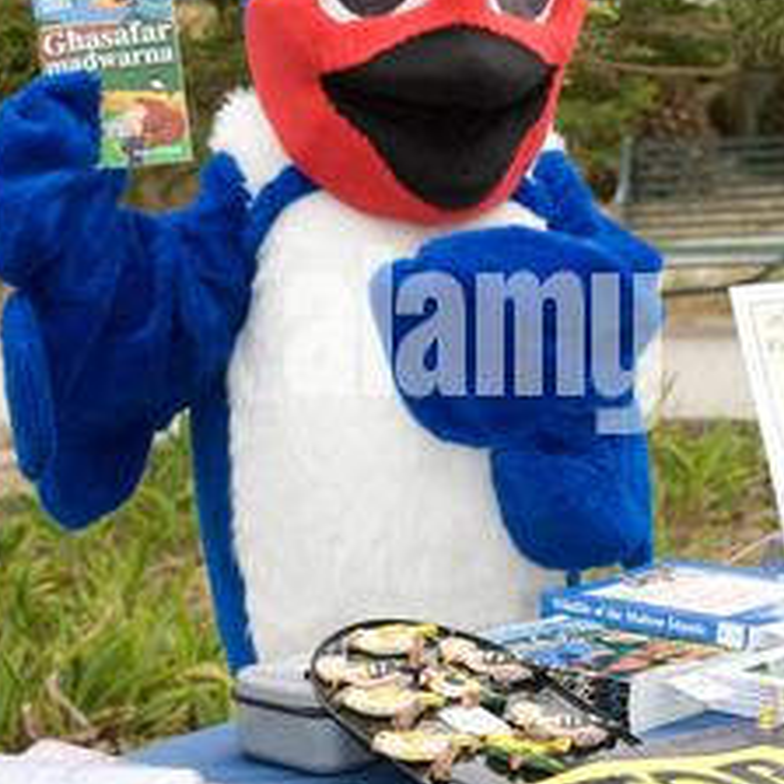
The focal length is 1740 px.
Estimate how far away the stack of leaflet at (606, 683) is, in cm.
158.1
